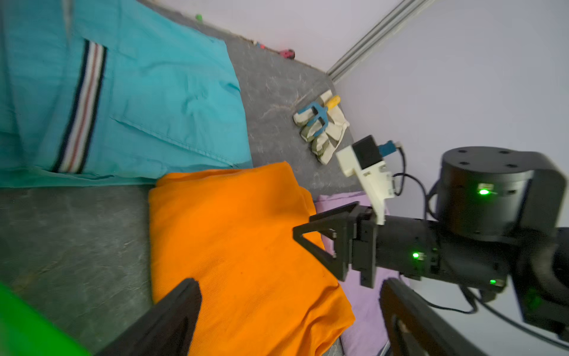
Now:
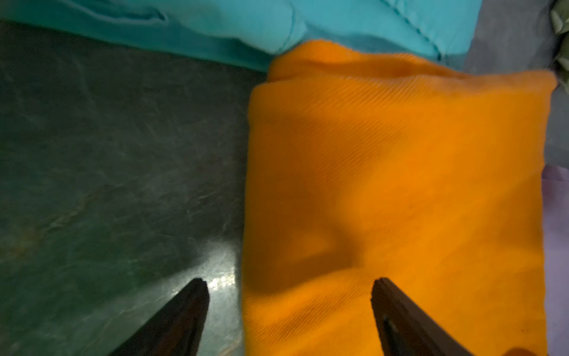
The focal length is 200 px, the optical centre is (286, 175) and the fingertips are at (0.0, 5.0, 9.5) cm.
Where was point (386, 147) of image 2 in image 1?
[205, 201]
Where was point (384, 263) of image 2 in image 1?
[222, 248]
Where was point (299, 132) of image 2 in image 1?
[170, 202]
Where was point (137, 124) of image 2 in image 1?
[92, 216]
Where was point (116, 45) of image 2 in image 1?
[85, 186]
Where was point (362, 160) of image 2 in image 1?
[198, 206]
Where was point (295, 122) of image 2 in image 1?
[165, 198]
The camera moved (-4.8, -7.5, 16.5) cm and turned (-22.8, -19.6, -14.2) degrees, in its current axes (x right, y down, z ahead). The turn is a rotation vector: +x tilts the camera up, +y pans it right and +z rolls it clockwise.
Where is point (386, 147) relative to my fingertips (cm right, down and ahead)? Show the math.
Same point in image 1: (205, 201)
Lens distortion: small
Without the rotation = (205, 201) rotated by (22.8, 19.6, 14.2) degrees = (282, 109)
Disparity in x = 282 - 386 = -104 px
Pixels from centre = 282 - 286 = -4 px
Depth = (focal length × move right - pixels from centre × move ahead) / disparity = (200 × (-4.8) - (-4) × 16.5) / (-104) = (-960 - (-66)) / (-104) = -894 / (-104) = 8.6 cm
Right of the camera = (x - centre x) × depth / focal length = (386 - 286) × 8.6 / 200 = 4.3 cm
Down from the camera = (y - centre y) × depth / focal length = (147 - 175) × 8.6 / 200 = -1.2 cm
From the fingertips = (right, down, depth) - fingertips = (4.3, -1.2, 8.6) - (0.0, 5.0, 9.5) = (4.3, -6.2, -0.9) cm
Would closing now pinch that exact spot? no
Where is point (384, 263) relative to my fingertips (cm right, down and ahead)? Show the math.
Same point in image 1: (222, 248)
Lens distortion: small
Without the rotation = (222, 248) rotated by (22.8, 19.6, 14.2) degrees = (289, 156)
Disparity in y = 156 - 263 = -107 px
Pixels from centre = 156 - 175 = -19 px
Depth = (focal length × move down - pixels from centre × move ahead) / disparity = (200 × (-7.5) - (-19) × 16.5) / (-107) = (-1500 - (-313.5)) / (-107) = -1186.5 / (-107) = 11.1 cm
Right of the camera ≈ 5.5 cm
Down from the camera ≈ 4.6 cm
From the fingertips = (right, down, depth) - fingertips = (5.5, 4.6, 11.1) - (0.0, 5.0, 9.5) = (5.5, -0.4, 1.6) cm
Would closing now pinch that exact spot? no
